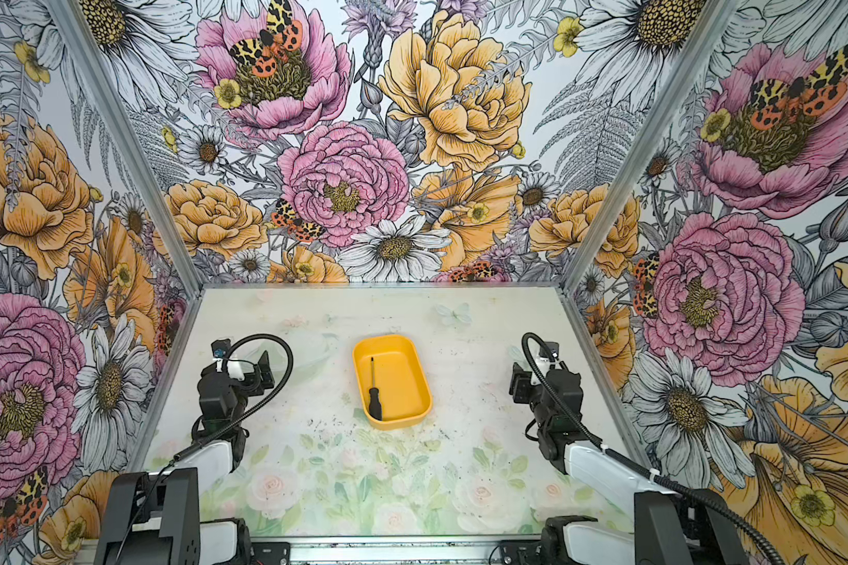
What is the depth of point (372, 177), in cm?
100.1
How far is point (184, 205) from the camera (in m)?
1.057
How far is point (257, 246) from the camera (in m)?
1.166
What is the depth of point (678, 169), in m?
0.847
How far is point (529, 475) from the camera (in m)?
0.868
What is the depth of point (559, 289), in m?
1.265
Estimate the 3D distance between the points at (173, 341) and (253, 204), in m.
0.467
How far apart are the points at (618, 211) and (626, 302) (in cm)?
24.2
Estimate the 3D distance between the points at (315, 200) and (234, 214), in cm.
23.3
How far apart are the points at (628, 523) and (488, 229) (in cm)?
77.2
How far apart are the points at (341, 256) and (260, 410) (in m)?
0.645
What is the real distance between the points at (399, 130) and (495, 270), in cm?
55.2
